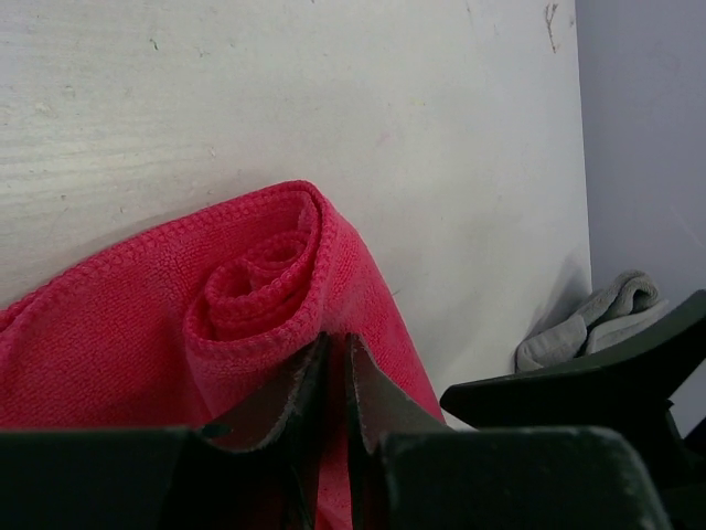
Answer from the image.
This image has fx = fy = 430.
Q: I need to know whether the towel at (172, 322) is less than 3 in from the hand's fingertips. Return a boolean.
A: true
